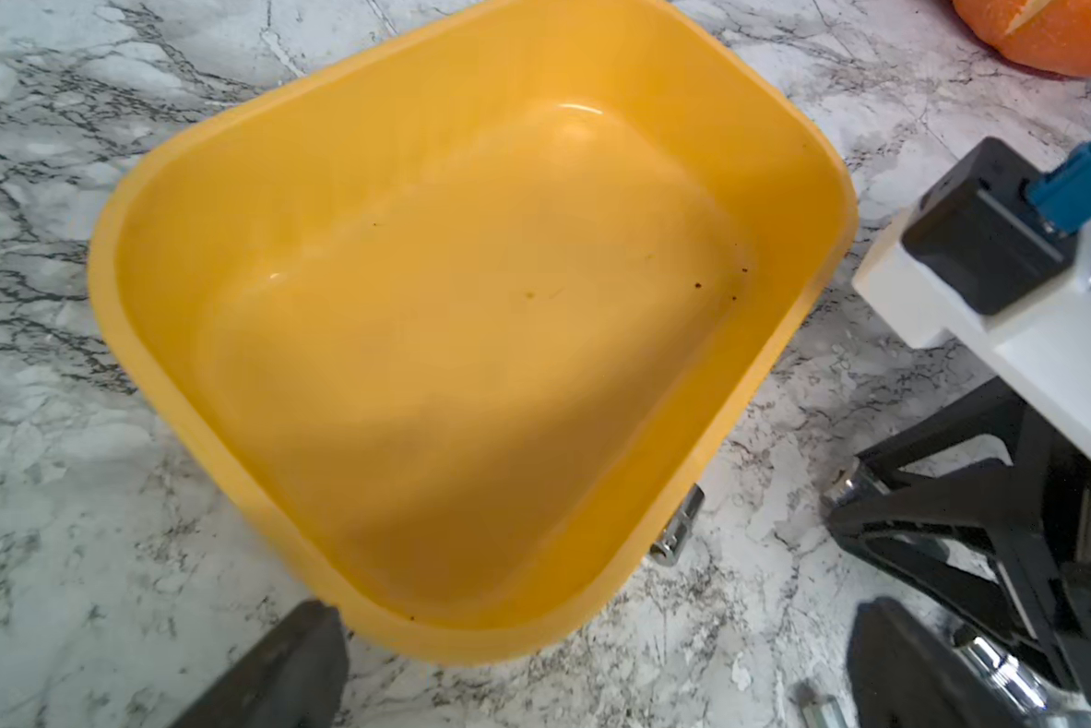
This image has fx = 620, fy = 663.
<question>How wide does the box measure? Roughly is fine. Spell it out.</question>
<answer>One hundred fifty-six millimetres</answer>
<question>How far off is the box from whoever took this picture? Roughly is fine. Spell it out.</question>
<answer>Two hundred thirty-two millimetres</answer>
